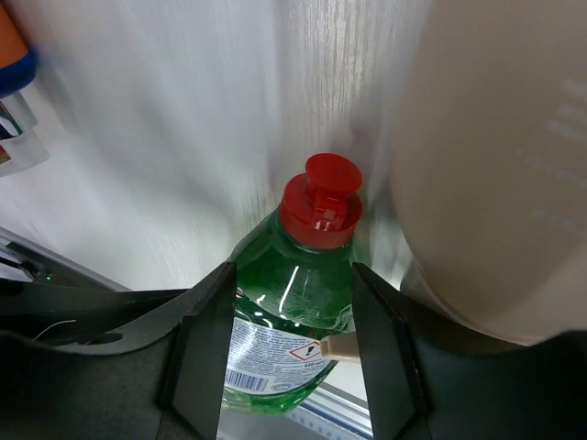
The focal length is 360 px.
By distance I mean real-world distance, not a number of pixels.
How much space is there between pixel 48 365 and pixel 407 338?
61 millimetres

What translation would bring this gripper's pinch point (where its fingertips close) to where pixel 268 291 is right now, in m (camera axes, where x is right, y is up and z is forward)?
(-0.009, -0.006, -0.014)

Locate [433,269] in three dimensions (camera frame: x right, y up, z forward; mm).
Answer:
(35, -12, 93)

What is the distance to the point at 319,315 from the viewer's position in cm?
13.9

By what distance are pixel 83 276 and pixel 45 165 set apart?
0.182 meters

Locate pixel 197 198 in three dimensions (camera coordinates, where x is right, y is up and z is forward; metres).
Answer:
(-0.058, 0.015, 0.211)

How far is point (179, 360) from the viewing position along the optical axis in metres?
0.057

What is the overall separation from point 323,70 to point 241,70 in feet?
0.113

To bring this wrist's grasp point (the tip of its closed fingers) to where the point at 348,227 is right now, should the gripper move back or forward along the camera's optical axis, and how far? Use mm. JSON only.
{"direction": "back", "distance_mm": 24}

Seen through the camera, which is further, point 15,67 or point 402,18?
point 15,67

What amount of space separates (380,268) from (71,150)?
0.715 feet

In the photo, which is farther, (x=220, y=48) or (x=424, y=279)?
(x=220, y=48)

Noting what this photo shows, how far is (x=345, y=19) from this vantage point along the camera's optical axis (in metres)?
0.110

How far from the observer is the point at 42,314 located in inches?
5.70

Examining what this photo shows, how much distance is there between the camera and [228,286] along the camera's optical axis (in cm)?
11.4

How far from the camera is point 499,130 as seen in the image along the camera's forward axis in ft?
0.211

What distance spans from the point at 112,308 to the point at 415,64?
0.157m

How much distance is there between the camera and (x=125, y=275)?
1.181ft

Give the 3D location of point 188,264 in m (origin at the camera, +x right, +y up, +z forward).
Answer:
(-0.083, -0.031, 0.274)

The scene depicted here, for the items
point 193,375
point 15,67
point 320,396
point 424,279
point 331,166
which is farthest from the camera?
point 320,396

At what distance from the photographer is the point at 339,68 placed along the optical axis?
121 mm

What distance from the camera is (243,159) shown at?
17.1 cm

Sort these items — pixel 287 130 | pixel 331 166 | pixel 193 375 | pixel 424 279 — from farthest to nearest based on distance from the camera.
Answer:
pixel 287 130 > pixel 331 166 > pixel 424 279 > pixel 193 375

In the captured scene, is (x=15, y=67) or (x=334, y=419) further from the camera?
(x=334, y=419)

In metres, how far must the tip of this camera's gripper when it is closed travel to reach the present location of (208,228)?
0.096

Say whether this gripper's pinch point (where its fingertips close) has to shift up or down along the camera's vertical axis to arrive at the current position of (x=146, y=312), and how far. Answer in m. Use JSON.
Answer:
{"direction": "down", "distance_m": 0.023}

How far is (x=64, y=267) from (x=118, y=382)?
18.28 inches
